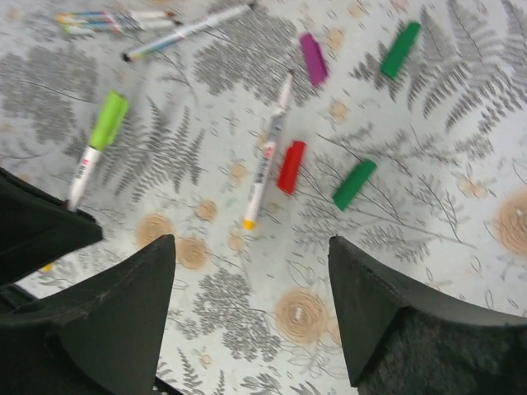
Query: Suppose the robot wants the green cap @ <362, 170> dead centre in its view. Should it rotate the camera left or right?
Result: right
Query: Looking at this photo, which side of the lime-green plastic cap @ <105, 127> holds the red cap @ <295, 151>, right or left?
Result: right
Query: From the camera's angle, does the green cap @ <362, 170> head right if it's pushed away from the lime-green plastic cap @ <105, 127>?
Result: yes
